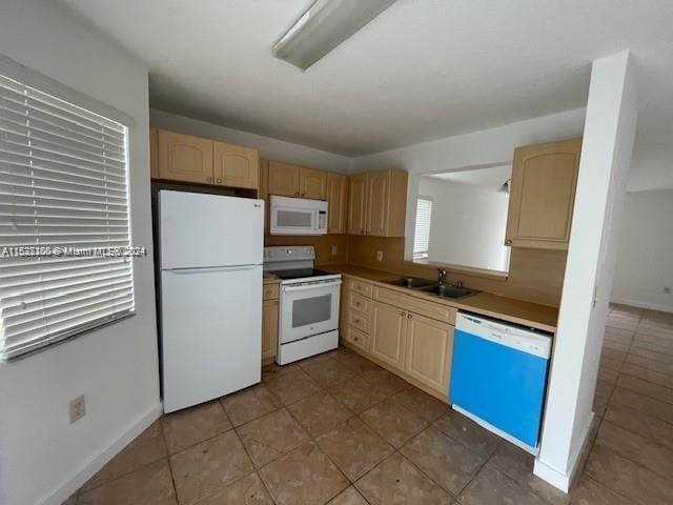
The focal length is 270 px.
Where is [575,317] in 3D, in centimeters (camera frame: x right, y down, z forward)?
(134, 36, 153)

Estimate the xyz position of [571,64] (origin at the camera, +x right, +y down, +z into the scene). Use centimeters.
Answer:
(133, -106, 155)

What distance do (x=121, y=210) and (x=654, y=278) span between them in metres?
8.53

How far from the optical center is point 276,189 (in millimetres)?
2969

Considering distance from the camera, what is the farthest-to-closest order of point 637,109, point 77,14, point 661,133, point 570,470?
point 661,133 → point 637,109 → point 570,470 → point 77,14

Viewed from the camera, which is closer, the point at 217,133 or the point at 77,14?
the point at 77,14

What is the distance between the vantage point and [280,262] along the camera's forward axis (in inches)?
130

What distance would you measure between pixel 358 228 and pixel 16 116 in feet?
9.58

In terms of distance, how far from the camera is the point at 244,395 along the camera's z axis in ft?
7.86

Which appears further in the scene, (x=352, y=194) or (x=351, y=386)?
(x=352, y=194)

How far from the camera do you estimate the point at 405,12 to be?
1.22 metres

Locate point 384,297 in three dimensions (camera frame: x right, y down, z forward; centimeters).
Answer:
(50, 46, 284)

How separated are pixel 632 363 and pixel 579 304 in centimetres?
295

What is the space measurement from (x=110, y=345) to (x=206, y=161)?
4.92 feet

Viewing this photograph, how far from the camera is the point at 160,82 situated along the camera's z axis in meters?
2.03

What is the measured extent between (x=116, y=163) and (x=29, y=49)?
0.57 metres

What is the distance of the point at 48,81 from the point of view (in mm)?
1293

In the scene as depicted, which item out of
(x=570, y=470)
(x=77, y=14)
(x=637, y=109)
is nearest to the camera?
(x=77, y=14)

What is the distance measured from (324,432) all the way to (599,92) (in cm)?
267

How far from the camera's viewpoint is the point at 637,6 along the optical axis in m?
1.11

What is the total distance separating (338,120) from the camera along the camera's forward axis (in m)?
2.61

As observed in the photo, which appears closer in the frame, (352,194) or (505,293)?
(505,293)

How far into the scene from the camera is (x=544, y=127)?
2.27m
